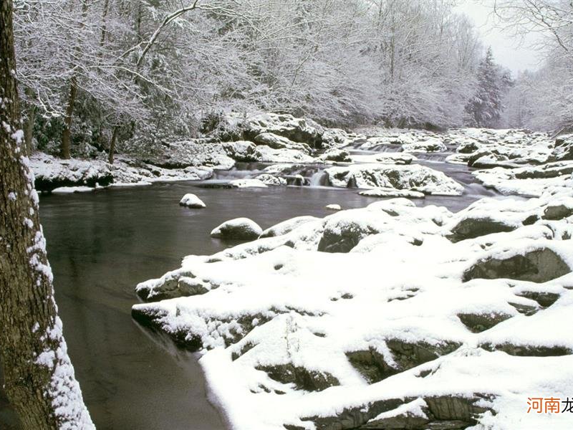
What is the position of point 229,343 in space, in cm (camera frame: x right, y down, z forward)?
(-63, 141, 480)

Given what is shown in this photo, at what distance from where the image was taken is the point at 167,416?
3821mm

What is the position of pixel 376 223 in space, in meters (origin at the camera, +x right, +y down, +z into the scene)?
(1.48, 0.15, 7.24)

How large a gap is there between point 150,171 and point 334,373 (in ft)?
57.8

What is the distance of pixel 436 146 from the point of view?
30.5 metres

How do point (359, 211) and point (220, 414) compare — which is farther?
point (359, 211)

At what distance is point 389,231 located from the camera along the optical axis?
687cm

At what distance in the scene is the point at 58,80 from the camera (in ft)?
49.6

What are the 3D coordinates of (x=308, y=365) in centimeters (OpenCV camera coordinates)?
(19, 134, 390)

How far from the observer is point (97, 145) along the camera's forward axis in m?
19.9

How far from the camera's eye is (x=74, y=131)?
18.8 meters

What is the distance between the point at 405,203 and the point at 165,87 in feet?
44.7

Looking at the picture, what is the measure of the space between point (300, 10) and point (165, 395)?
1300 inches

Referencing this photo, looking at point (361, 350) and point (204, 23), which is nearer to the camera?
point (361, 350)

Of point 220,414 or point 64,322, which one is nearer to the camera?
point 220,414

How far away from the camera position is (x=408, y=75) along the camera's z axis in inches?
1730

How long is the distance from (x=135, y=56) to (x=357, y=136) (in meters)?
22.0

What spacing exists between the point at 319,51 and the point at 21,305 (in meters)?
34.6

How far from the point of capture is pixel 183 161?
2147 cm

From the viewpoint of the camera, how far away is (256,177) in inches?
760

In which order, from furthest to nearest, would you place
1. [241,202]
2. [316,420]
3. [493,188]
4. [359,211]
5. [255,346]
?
[493,188] → [241,202] → [359,211] → [255,346] → [316,420]

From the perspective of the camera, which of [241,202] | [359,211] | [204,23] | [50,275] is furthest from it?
[204,23]

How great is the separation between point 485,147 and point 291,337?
25.6 meters
